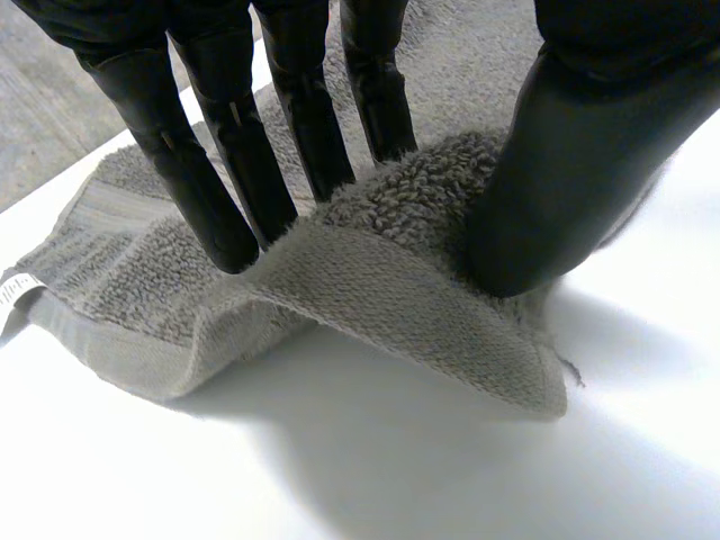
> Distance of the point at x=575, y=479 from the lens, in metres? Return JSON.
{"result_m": 0.15}
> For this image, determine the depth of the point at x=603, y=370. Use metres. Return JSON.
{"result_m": 0.17}
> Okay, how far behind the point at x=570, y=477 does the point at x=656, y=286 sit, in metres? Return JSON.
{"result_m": 0.04}
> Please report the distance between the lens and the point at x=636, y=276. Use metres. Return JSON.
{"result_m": 0.19}
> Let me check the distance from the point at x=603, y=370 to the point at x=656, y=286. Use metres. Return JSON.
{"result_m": 0.05}
